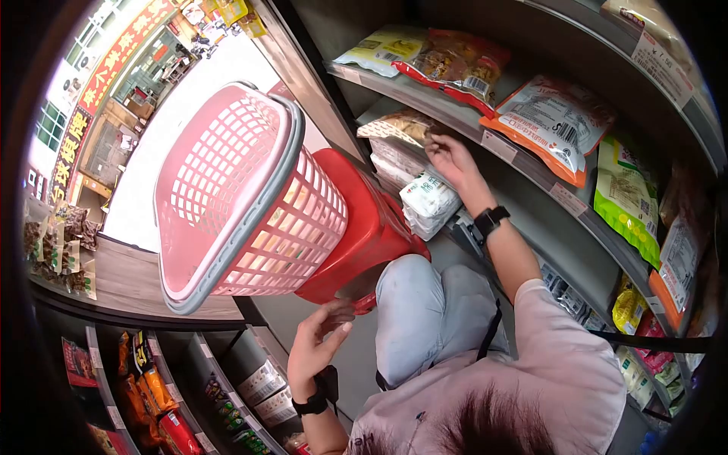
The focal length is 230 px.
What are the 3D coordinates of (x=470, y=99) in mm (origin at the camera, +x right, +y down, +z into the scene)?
(133, -178, 282)

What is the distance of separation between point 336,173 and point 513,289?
16.49 inches

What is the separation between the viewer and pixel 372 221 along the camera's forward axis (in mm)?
437

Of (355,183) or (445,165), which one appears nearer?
(445,165)

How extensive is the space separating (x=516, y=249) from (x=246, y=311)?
1.05m

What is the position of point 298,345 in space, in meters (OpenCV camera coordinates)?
(-0.105, 0.163, 0.268)

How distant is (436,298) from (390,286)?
110 millimetres

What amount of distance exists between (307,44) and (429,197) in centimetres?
44.9

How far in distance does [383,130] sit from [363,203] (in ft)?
0.49

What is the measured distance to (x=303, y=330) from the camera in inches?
10.88

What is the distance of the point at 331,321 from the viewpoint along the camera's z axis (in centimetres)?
33.0

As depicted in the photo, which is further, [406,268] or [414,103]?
[406,268]

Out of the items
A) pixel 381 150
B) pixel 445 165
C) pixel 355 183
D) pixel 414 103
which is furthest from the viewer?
pixel 381 150

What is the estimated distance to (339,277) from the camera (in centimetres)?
48.8

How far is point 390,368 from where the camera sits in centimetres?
45.2

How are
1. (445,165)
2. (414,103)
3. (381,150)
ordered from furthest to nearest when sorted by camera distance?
1. (381,150)
2. (445,165)
3. (414,103)

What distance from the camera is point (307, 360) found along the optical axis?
257mm

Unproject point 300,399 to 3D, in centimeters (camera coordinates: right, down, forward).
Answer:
(-11.0, 25.2, 24.9)

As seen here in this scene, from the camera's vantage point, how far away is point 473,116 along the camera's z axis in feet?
0.99

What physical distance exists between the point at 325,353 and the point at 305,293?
23.7cm

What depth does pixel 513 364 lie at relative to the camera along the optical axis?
0.20 meters

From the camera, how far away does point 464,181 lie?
0.36 metres
